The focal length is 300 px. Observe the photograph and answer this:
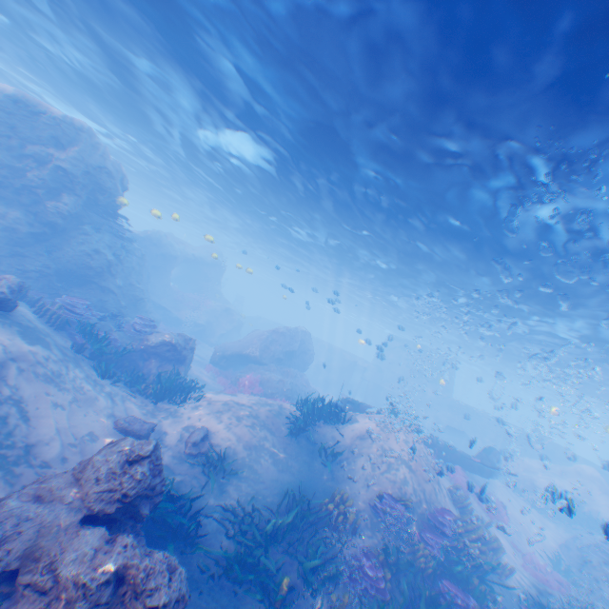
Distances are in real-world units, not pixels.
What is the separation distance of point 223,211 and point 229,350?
14494mm

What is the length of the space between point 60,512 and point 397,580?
855cm

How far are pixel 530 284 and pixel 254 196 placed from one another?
57.7 ft

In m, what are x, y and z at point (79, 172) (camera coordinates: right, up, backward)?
(-10.83, 6.34, -14.66)

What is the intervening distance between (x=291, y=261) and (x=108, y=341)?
1009 inches

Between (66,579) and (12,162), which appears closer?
(66,579)

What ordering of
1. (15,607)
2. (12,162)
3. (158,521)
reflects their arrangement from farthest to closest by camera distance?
(12,162) > (158,521) > (15,607)

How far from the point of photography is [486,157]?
9.28 m

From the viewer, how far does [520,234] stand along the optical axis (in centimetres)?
1204

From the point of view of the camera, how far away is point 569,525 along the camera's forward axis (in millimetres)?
20875

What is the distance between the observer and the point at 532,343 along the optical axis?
2406 cm

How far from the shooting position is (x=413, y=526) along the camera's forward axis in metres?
10.2

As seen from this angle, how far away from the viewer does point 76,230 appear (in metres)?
15.8

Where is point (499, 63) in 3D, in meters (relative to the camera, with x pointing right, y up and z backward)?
(4.31, 5.34, -6.74)

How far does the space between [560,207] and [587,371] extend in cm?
2227

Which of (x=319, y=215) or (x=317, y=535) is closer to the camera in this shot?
(x=317, y=535)

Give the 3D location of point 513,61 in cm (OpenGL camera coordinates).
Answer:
(451, 526, -658)

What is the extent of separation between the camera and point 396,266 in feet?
72.0

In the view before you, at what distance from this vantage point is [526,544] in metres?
16.9

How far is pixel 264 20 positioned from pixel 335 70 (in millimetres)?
2308

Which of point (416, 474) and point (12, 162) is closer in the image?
point (416, 474)

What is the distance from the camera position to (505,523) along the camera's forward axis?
54.5ft

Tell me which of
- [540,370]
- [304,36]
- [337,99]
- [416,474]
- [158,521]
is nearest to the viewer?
[158,521]
